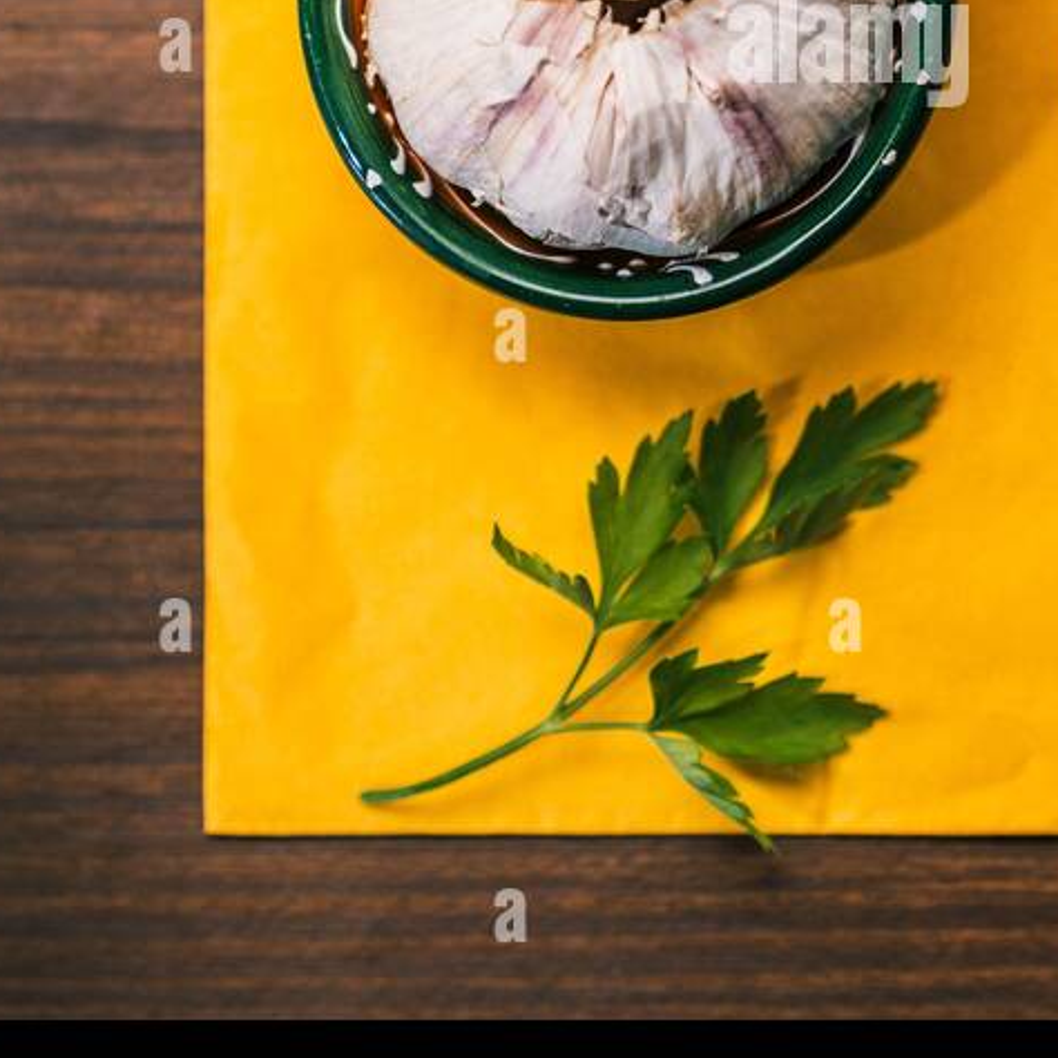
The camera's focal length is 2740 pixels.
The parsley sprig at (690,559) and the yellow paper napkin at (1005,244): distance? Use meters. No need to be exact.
I'd say 0.05 meters.
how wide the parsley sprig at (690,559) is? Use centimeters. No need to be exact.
About 4 centimeters across.
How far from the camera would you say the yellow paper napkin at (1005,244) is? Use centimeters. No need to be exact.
Around 33 centimeters.
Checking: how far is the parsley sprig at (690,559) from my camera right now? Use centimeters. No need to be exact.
Around 33 centimeters.
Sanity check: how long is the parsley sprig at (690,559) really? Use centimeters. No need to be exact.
7 centimeters, roughly.
